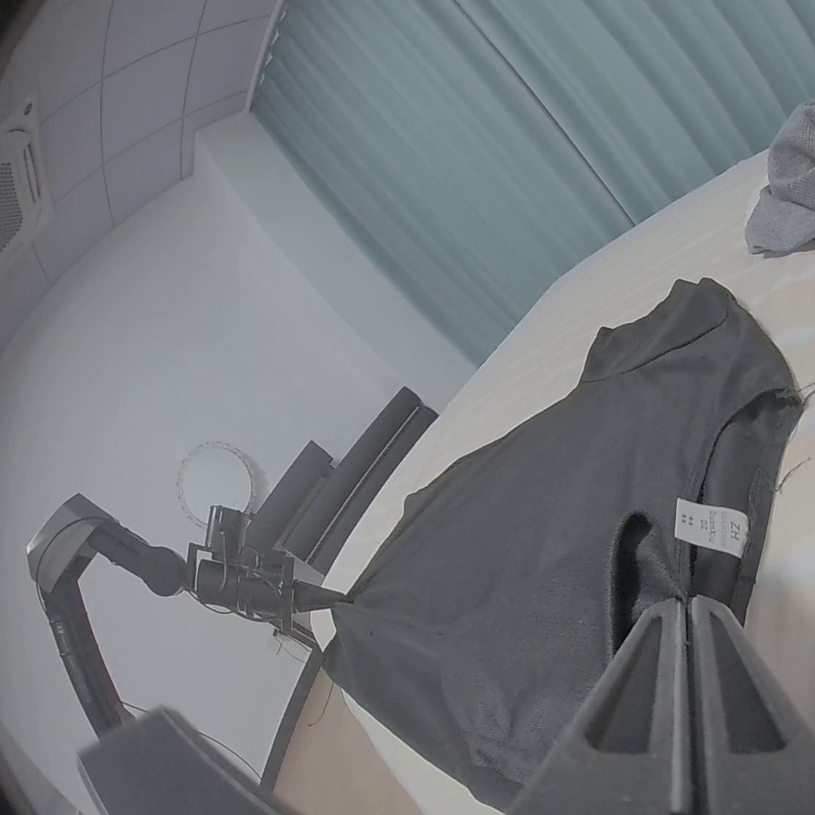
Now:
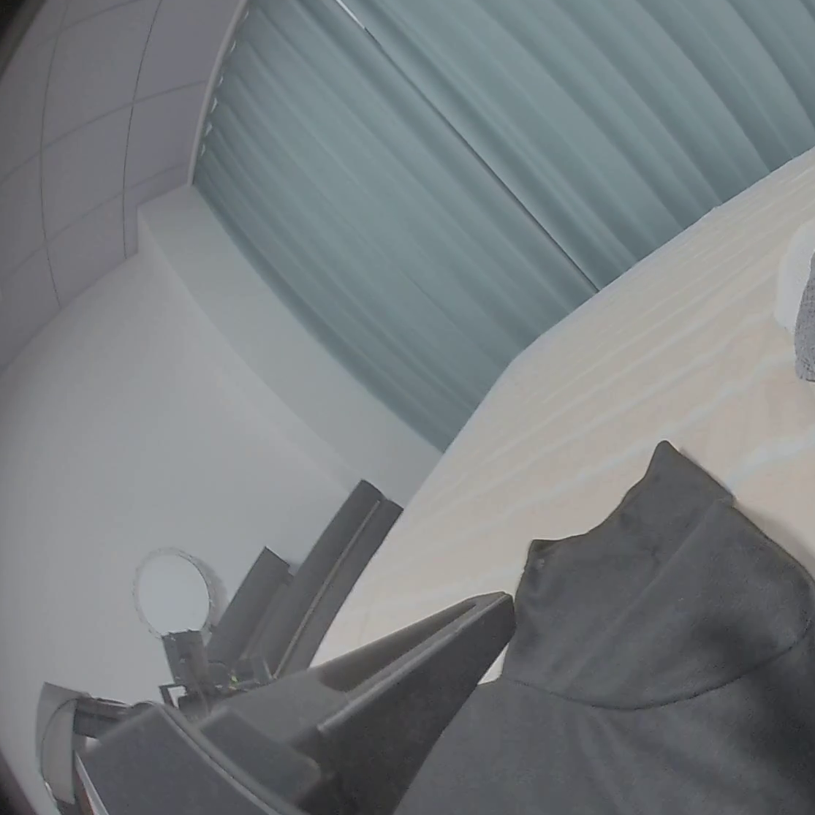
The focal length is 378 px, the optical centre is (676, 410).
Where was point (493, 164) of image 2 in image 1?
[548, 104]
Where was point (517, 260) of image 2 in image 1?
[563, 192]
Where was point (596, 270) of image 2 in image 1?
[633, 206]
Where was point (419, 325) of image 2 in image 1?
[467, 247]
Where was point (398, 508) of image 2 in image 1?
[433, 411]
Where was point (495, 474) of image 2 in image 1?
[556, 335]
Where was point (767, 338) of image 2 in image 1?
[740, 237]
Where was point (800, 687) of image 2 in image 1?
[712, 332]
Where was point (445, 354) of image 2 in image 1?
[489, 274]
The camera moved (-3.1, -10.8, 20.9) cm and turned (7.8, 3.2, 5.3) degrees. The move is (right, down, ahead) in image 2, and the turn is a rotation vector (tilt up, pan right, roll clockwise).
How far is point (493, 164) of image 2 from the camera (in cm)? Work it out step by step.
Match in image 1: (548, 104)
Lens distortion: too large to triangulate
Depth ≈ 119.6 cm
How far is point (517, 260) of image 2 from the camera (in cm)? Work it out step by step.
Match in image 1: (563, 192)
Lens distortion: too large to triangulate
Depth ≈ 143.4 cm
